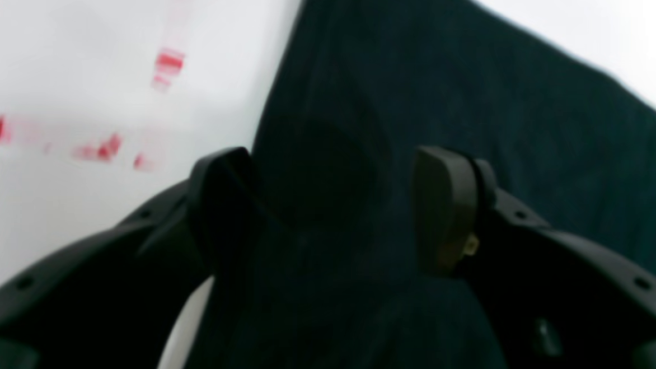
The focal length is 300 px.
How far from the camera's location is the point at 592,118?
169 millimetres

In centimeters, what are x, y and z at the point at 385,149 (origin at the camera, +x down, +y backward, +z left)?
(-1.6, -13.7, -2.6)

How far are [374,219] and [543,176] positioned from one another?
0.093 m

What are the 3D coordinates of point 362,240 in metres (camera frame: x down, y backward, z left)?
(0.024, -0.132, -0.015)

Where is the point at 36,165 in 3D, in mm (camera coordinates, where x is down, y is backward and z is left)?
(-7, -114, 107)

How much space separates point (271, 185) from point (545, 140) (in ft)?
0.496

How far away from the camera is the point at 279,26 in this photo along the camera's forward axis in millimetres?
131

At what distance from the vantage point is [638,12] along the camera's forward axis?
17.6 centimetres

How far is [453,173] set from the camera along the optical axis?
0.078 metres

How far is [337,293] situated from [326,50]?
0.104m

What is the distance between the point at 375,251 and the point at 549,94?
13.4 centimetres

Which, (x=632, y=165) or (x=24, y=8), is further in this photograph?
(x=632, y=165)

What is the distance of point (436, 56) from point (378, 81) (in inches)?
1.40

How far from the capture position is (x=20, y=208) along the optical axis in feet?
0.367

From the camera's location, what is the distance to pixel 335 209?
131mm

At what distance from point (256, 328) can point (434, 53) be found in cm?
14.9

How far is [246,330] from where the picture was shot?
119 millimetres

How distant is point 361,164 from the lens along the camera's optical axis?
13.5cm

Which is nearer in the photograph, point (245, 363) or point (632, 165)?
point (245, 363)

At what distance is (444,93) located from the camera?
15.0 centimetres
